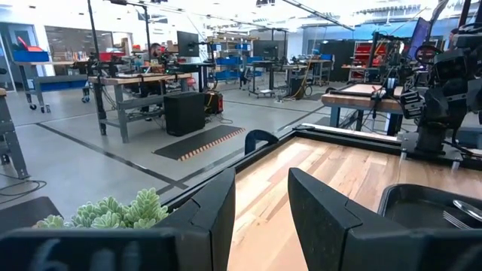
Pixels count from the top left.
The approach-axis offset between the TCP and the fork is 22.0 centimeters.
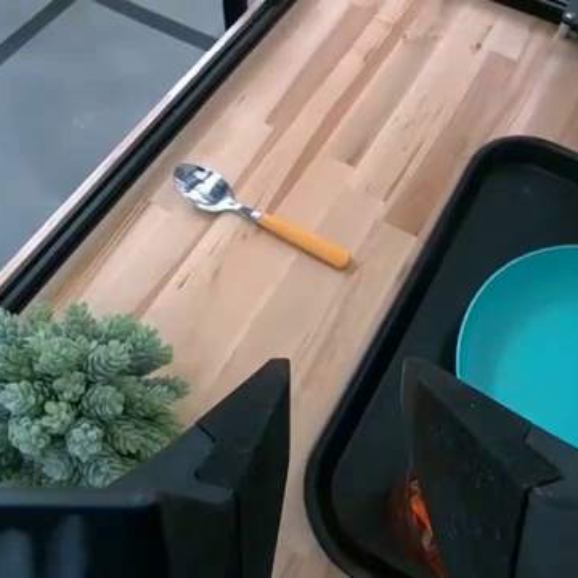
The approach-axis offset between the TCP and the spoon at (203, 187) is 42.4 centimeters.
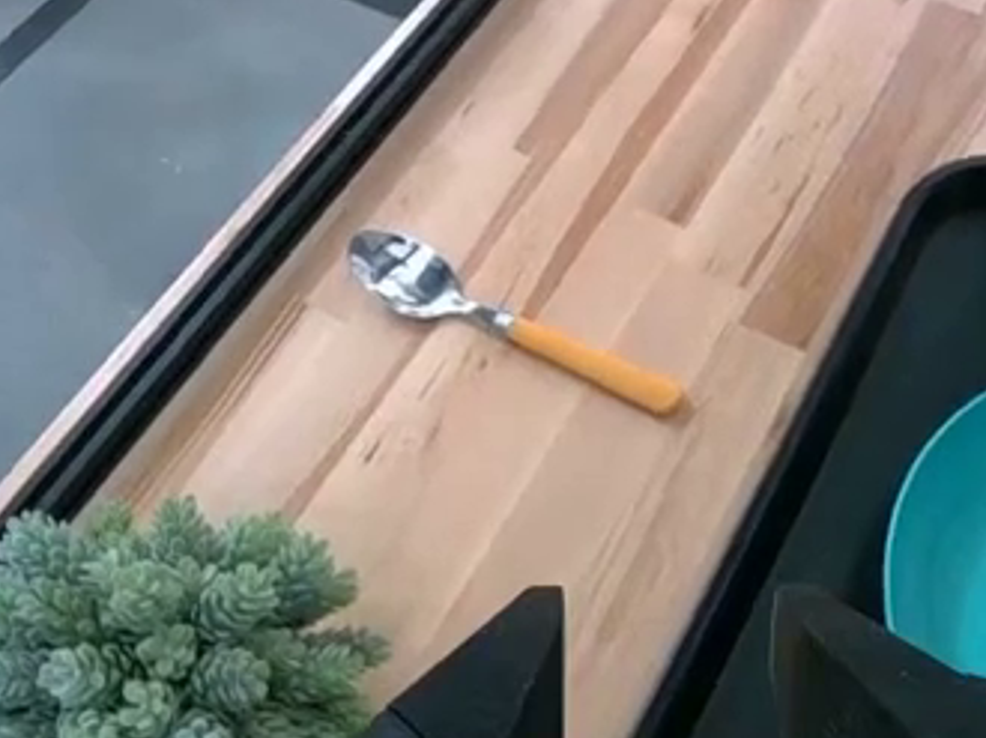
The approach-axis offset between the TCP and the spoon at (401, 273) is 42.3 centimeters.
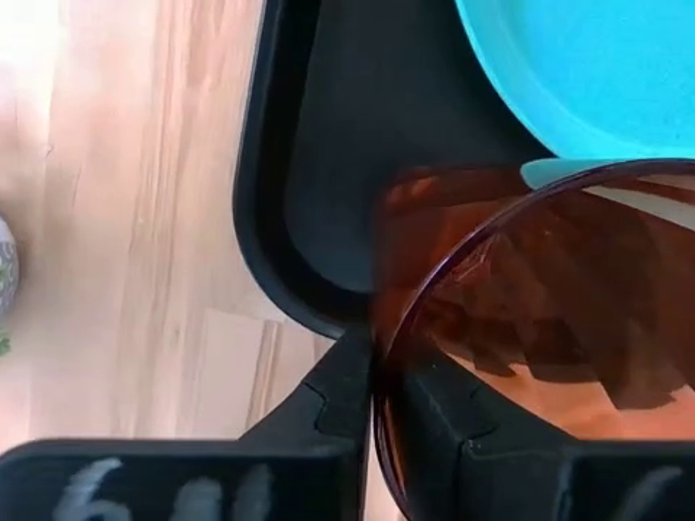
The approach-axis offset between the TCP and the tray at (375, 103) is 14.6 centimeters.
